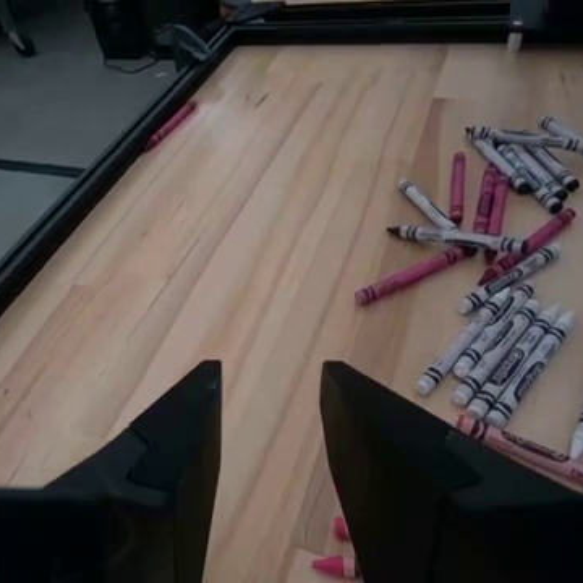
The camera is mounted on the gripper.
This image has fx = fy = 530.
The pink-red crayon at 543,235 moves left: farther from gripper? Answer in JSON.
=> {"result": false}
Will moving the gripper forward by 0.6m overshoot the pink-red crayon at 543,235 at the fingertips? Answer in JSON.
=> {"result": true}
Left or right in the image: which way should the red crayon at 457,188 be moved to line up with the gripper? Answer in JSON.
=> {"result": "left"}
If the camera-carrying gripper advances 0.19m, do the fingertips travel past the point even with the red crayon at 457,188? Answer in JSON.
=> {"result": false}
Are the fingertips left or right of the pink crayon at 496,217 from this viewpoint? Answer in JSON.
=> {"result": "left"}
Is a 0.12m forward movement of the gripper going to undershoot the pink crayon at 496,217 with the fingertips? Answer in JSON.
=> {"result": true}
